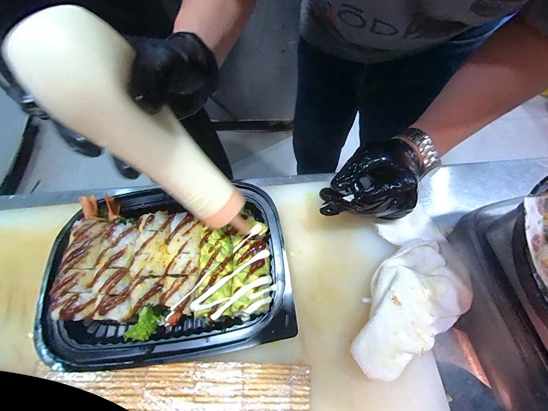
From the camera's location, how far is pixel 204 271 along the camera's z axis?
0.241 m

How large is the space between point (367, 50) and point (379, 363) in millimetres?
483

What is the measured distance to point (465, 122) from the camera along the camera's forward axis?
0.926ft

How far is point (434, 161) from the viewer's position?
0.290m

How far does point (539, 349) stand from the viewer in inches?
9.86

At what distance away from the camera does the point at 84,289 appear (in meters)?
0.234

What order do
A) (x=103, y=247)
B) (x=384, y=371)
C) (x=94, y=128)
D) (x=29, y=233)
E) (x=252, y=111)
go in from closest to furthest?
(x=94, y=128)
(x=384, y=371)
(x=103, y=247)
(x=29, y=233)
(x=252, y=111)

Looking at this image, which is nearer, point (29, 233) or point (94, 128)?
point (94, 128)

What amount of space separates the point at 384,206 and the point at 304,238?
9.9 centimetres

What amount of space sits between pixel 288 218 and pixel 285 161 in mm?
1081

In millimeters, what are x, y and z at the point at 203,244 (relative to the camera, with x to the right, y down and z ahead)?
(-77, 43, 257)

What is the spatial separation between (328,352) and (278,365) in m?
0.053

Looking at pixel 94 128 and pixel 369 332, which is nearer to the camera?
pixel 94 128

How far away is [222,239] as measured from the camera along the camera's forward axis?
25.3 centimetres

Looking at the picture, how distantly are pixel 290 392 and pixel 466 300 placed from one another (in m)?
0.208

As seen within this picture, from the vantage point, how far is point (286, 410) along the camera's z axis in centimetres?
22.1

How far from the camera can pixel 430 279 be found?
26.1cm

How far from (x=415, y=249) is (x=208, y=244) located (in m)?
0.227

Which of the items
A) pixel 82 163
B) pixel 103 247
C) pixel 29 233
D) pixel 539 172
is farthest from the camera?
pixel 82 163

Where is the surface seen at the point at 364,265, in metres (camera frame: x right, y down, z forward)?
(0.106, 0.070, 0.280)

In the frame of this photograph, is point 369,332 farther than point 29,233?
No

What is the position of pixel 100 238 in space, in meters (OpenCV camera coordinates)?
(-0.185, 0.035, 0.254)

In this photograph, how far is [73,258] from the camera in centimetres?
24.1
